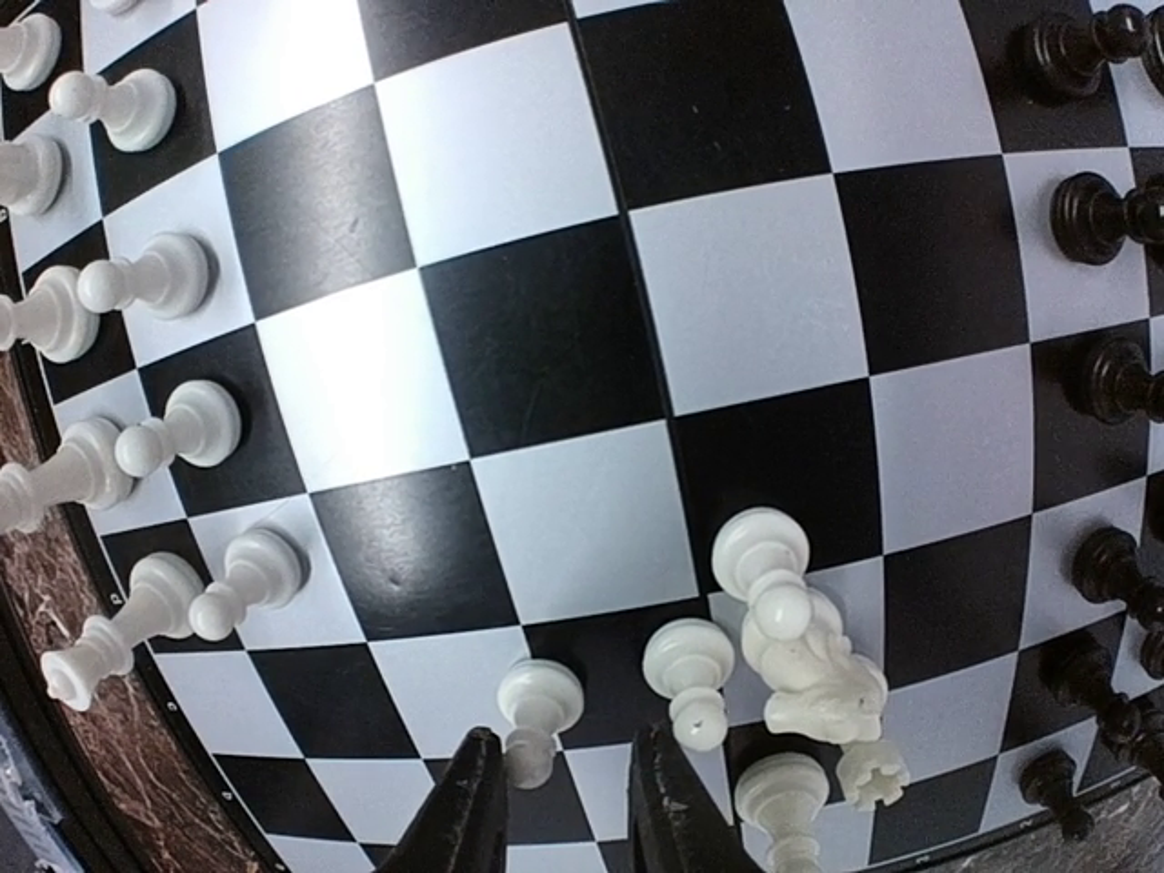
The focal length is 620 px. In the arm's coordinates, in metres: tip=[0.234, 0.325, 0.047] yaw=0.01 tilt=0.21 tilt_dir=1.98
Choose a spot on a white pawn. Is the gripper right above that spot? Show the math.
White pawn: pixel (688, 655)
Spot straight below the gripper: (571, 724)
Error right in the picture ≈ 0.019 m
Error up in the picture ≈ 0.014 m
Picture right, in the arm's axes = (cos(yaw), sin(yaw)) = (cos(0.01), sin(0.01)) = (1.000, 0.010)
Picture up, in the arm's axes = (-sin(yaw), cos(yaw)) = (-0.010, 1.000)
Move = error right * picture right + error up * picture up = 0.019 * (1.000, 0.010) + 0.014 * (-0.010, 1.000) = (0.019, 0.014) m
New position = tip + move = (0.234, 0.325) + (0.019, 0.014) = (0.253, 0.339) m
Distance to move = sqrt(0.019^2 + 0.014^2) = 0.024 m
Lined up (within 0.02 m)? 0.024 >= 0.02, so no
